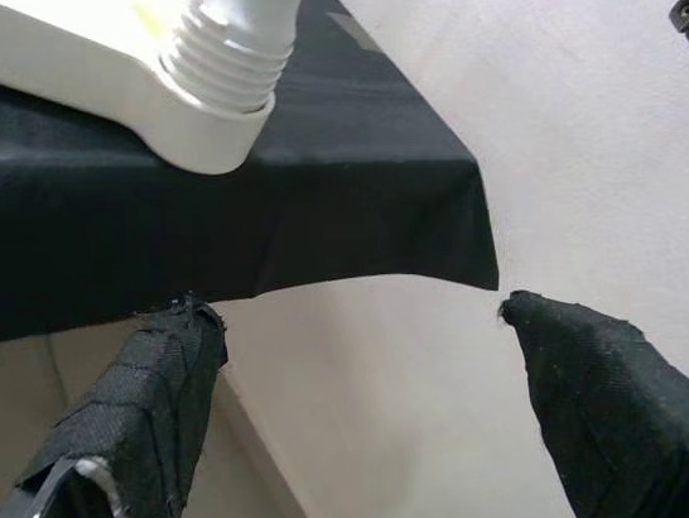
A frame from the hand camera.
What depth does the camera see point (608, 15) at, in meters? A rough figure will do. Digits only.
0.44
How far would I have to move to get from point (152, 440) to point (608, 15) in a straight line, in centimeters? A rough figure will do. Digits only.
51
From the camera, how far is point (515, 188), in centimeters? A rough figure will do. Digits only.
53
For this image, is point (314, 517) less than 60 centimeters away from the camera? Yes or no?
no
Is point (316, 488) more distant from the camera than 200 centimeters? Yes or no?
no
